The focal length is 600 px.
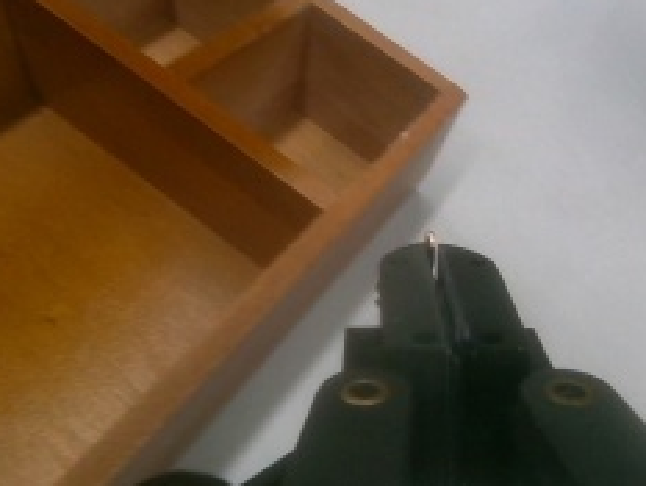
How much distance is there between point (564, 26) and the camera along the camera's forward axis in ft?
1.013

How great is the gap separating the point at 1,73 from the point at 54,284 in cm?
7.0

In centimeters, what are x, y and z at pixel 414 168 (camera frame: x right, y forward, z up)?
(3.0, 19.2, 2.4)

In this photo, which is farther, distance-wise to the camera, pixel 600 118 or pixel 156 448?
pixel 600 118

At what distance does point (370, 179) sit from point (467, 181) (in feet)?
0.288

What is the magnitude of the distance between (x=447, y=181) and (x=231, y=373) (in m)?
0.126

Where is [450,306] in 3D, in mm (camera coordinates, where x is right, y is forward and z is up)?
(19, 87, -9)

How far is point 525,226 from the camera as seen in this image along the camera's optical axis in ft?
0.759

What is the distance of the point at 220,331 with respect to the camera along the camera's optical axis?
0.132 m

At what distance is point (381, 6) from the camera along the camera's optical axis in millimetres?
284

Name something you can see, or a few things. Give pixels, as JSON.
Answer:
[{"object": "small ring", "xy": [431, 245]}]

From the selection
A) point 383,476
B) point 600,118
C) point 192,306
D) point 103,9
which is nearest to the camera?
point 383,476

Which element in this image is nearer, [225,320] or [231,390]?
[225,320]

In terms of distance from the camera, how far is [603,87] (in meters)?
0.288

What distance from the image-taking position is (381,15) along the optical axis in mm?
281

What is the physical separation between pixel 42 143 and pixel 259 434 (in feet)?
0.393

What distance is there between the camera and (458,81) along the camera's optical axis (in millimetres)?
268

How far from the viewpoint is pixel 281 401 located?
177 mm
